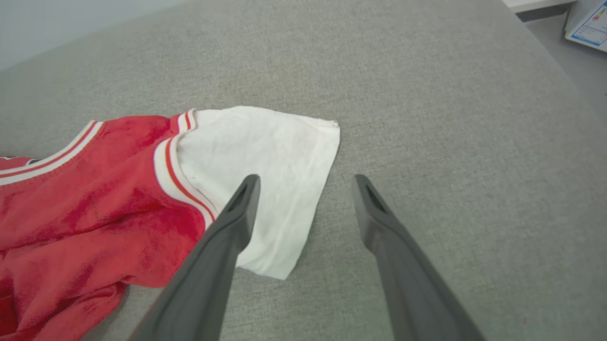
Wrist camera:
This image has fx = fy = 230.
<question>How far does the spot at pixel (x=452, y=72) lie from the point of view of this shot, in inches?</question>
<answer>7.7in.</answer>
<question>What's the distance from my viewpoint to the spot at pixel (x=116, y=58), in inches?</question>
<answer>10.5in.</answer>
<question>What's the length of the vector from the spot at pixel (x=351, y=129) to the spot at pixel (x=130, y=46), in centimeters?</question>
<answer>29.1cm.</answer>
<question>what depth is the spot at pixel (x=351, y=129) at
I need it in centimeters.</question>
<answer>18.5cm.</answer>
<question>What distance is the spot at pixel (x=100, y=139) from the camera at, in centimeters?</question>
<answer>19.2cm.</answer>
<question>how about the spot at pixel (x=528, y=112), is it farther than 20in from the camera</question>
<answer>No.</answer>
